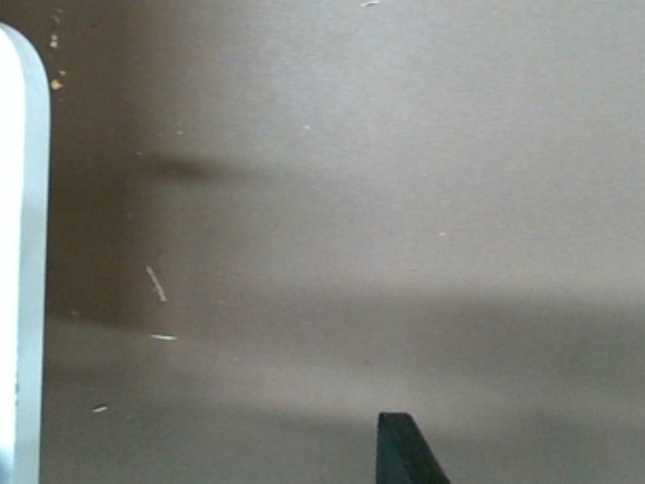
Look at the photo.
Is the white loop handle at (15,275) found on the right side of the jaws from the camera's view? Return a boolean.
False
